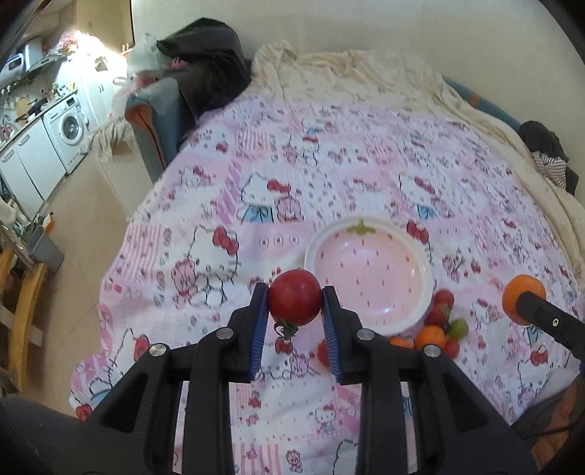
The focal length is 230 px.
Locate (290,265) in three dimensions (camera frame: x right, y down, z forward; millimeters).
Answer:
(-4, 44, 319)

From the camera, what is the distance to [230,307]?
26.4cm

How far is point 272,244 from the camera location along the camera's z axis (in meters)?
0.336

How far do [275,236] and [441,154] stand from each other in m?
0.575

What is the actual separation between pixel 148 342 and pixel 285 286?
0.729 feet

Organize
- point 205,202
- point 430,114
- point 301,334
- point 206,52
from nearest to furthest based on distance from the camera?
point 301,334
point 205,202
point 206,52
point 430,114

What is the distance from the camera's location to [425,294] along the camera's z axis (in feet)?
0.924

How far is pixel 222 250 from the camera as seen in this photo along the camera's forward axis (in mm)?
310

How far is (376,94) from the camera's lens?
943mm

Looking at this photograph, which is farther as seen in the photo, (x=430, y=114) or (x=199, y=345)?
(x=430, y=114)

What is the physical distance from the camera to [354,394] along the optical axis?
0.654ft

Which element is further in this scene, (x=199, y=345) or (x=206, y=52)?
(x=206, y=52)

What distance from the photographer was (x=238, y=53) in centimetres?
83.8

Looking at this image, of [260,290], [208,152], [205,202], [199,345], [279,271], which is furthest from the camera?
[208,152]

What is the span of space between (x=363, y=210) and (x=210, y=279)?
11.01 inches

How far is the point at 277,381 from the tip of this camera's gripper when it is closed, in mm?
158

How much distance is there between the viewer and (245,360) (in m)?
0.068

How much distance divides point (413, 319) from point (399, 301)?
43 mm

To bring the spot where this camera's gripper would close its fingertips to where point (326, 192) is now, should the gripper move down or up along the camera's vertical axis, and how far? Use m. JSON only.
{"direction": "up", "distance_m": 0.115}

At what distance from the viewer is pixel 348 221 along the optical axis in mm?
362

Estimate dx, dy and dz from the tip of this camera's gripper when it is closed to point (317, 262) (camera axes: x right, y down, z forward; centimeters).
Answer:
(3.4, 0.6, 19.2)

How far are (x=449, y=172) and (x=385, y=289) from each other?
0.421 metres

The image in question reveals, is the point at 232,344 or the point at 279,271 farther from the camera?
the point at 279,271

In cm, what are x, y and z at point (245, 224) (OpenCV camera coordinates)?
(-7.4, -1.5, 34.3)

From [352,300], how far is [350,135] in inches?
18.15

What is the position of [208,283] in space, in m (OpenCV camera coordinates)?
(-0.120, 0.069, 0.294)

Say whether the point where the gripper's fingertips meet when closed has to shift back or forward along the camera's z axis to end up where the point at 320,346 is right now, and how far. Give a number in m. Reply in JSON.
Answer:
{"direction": "forward", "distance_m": 0.106}
